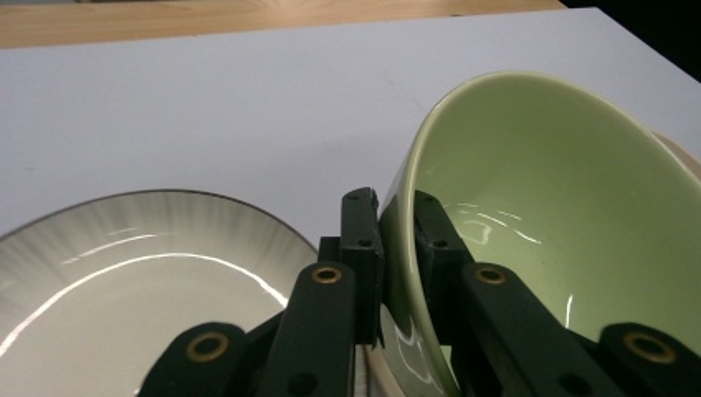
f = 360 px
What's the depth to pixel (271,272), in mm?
189 mm.
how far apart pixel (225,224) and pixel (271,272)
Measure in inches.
1.4 in.
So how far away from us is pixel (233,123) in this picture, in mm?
262 mm.
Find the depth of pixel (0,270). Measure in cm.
15.3 cm.
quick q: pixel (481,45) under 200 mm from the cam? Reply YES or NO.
NO.
